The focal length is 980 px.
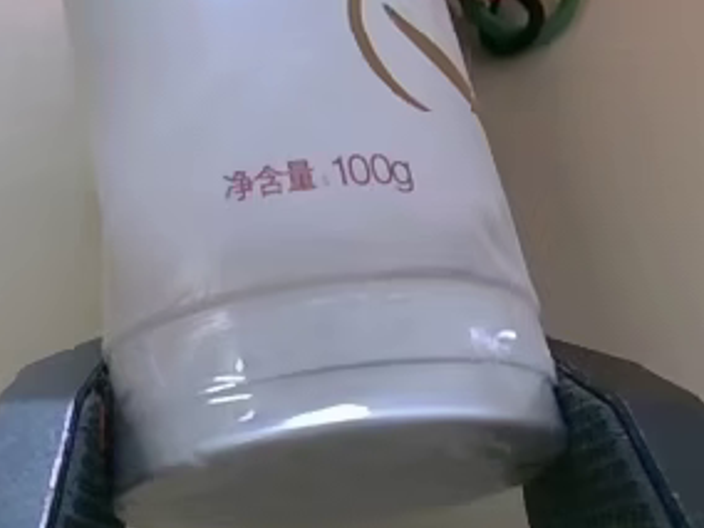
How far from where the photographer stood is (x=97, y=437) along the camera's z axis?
0.08 meters

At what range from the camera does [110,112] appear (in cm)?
9.3

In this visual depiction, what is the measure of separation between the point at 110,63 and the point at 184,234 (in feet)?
0.08

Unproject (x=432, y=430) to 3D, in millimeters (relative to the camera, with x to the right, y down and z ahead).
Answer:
(6, 13, 75)

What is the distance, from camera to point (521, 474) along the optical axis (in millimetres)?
87

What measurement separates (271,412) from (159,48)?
39 mm

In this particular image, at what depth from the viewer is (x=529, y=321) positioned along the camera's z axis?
8.6 centimetres

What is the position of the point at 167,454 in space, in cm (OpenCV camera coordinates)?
(-1.4, 1.5, 7.4)

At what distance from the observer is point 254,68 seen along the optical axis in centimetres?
8.8

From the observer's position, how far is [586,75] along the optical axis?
0.474 ft

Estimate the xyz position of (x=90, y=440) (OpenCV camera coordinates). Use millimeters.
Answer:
(-20, 13, 73)

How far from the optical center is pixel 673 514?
0.07m

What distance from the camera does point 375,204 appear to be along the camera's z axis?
0.271ft

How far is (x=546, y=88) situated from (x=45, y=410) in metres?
0.09

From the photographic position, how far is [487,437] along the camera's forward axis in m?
0.08
